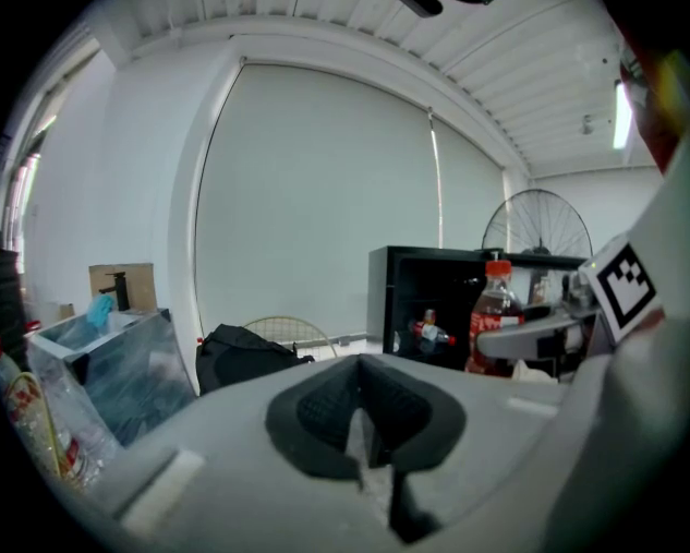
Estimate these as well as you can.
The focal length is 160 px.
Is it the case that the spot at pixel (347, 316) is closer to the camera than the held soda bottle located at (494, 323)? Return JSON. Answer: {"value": false}
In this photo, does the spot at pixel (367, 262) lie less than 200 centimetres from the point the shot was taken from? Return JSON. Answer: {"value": true}
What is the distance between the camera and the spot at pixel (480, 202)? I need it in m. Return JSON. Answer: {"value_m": 1.466}
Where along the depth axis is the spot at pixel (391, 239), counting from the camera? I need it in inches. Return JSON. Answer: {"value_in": 44.2}
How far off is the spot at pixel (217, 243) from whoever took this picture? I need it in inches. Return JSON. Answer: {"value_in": 30.8}
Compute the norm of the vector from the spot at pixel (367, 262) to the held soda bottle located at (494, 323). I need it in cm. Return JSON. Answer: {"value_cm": 96.0}
